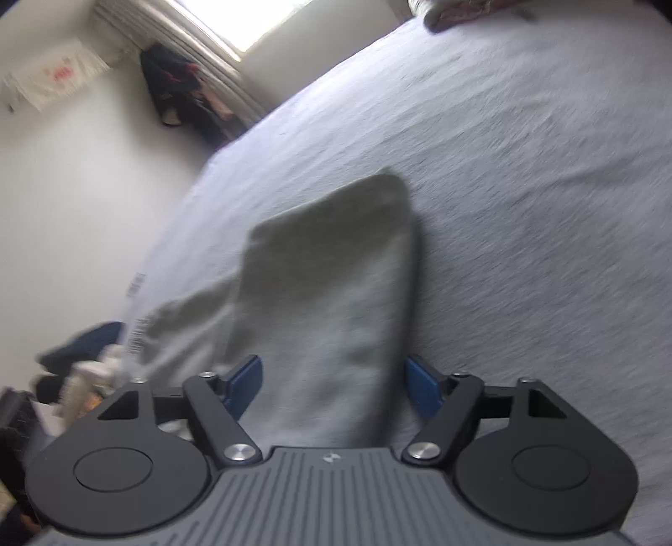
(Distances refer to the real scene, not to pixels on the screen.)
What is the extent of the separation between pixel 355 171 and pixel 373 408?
27.0cm

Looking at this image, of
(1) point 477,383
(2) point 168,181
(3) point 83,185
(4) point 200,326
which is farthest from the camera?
(2) point 168,181

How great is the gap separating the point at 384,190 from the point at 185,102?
8.599 feet

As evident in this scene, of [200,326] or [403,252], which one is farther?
[200,326]

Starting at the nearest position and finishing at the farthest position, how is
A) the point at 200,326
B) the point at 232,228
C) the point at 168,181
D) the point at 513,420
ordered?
the point at 513,420
the point at 200,326
the point at 232,228
the point at 168,181

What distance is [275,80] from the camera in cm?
216.3

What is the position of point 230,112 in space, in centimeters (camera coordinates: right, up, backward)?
(-82.7, 140.0, -217.6)

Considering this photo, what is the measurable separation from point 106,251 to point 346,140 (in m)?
1.82

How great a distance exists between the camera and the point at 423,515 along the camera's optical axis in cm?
3.8

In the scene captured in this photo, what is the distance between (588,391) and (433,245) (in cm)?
12.9

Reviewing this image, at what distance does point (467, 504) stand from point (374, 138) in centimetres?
38.8

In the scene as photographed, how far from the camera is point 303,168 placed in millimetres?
469

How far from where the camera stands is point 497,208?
0.17m

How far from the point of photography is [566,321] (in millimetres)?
106

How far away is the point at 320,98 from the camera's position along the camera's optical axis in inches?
31.90

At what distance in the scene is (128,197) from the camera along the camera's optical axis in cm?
175.3

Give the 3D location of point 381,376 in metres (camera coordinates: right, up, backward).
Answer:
(0.024, -0.044, -0.144)

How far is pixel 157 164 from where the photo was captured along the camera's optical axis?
1.98 metres

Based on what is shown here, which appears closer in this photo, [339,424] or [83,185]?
[339,424]

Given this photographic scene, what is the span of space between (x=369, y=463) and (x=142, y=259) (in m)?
2.10

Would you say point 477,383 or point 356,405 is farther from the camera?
point 356,405

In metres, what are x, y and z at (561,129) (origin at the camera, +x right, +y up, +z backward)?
(0.169, 0.114, -0.161)

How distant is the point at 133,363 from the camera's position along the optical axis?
36.4cm
